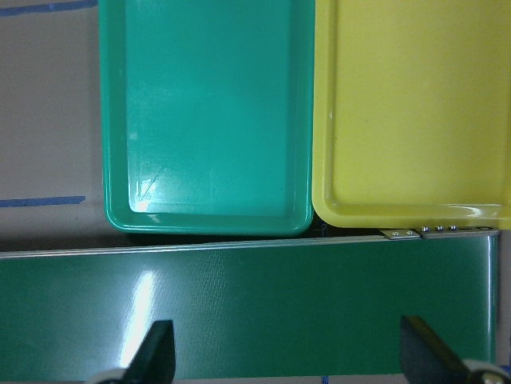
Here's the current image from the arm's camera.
1. lateral delta fingertips to the green tray at x=206, y=79
Round it.
left: 7cm
2. What is the two-direction offset between the gripper axis and the yellow tray at x=412, y=147? Round it.
right: 17cm / up: 8cm
3. Would moving the gripper 20cm in its pointing direction leave it still before the green tray at x=206, y=79?
yes
4. Find the distance between the yellow tray at x=412, y=147 and the camera. Round it.
around 44cm
5. Tell me the up/down offset of the green tray at x=206, y=79 relative to the end effector's line of sight in the wrist image. Round it.
up: 16cm
